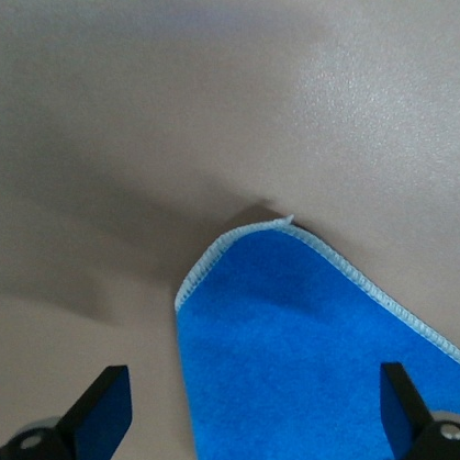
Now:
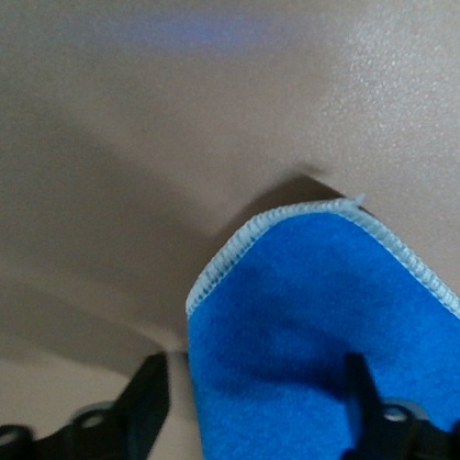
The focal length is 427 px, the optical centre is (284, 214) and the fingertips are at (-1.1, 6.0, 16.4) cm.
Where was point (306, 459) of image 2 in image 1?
[272, 421]
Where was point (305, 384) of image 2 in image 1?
[268, 363]
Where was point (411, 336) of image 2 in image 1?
[348, 323]
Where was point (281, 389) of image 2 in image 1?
[249, 365]
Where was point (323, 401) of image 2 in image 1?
[283, 376]
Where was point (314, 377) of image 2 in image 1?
[275, 357]
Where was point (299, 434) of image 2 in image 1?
[264, 401]
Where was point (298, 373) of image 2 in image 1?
[262, 354]
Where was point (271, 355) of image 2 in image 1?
[240, 339]
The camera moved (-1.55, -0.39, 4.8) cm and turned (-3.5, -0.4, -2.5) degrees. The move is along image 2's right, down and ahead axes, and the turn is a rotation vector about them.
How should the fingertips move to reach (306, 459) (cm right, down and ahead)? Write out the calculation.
Same point in image 1: (272, 421)
Lens distortion: small
Corrected for the turn = (272, 421) rotated by (3.5, 0.4, 2.5) degrees = (267, 389)
Shift in y = 389 - 459 = -70 px
Pixels from centre = 389 - 214 = 175 px
Depth = (focal length * move down - pixels from centre * move ahead) / shift = (427 * (-0.39) - 175 * 4.8) / (-70) = (-166.53 - 840) / (-70) = -1006.53 / (-70) = 14.4 cm
Right of the camera = (x - centre x) * depth / focal length = (306 - 284) * 14.4 / 427 = 0.7 cm
Down from the camera = (y - centre y) * depth / focal length = (459 - 214) * 14.4 / 427 = 8.3 cm
From the fingertips = (right, down, depth) - fingertips = (0.7, 8.3, 14.4) - (-1.1, 6.0, 16.4) = (1.8, 2.3, -2.0) cm
Between the fingers? no
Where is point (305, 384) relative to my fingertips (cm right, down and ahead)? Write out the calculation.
Same point in image 1: (268, 363)
Lens distortion: small
Corrected for the turn = (268, 363) rotated by (3.5, 0.4, 2.5) degrees = (265, 334)
Shift in y = 334 - 384 = -50 px
Pixels from centre = 334 - 214 = 120 px
Depth = (focal length * move down - pixels from centre * move ahead) / shift = (427 * (-0.39) - 120 * 4.8) / (-50) = (-166.53 - 576) / (-50) = -742.53 / (-50) = 14.9 cm
Right of the camera = (x - centre x) * depth / focal length = (305 - 284) * 14.9 / 427 = 0.7 cm
Down from the camera = (y - centre y) * depth / focal length = (384 - 214) * 14.9 / 427 = 5.9 cm
From the fingertips = (right, down, depth) - fingertips = (0.7, 5.9, 14.9) - (-1.1, 6.0, 16.4) = (1.8, -0.1, -1.5) cm
Between the fingers? yes
